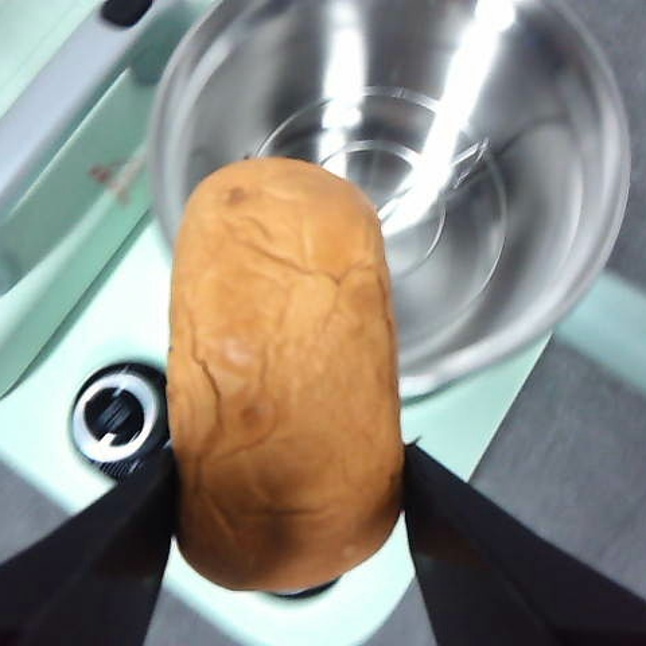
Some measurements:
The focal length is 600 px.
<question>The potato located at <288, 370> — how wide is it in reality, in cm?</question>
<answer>4.3cm</answer>
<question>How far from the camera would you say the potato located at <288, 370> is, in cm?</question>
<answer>10.5cm</answer>
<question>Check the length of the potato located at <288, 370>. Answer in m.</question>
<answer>0.084m</answer>
